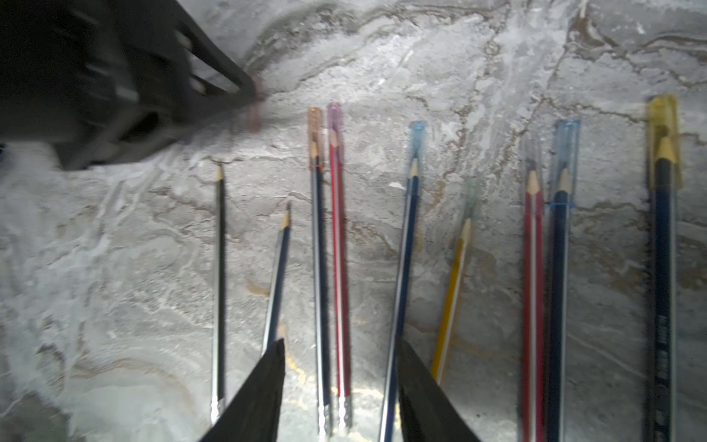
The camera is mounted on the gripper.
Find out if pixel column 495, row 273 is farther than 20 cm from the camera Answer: Nope
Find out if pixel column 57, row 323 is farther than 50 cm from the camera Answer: Nope
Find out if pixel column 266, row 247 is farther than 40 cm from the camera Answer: Nope
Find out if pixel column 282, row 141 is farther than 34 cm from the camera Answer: Nope
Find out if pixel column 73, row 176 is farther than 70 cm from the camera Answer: Nope
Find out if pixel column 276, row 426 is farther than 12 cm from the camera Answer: Nope
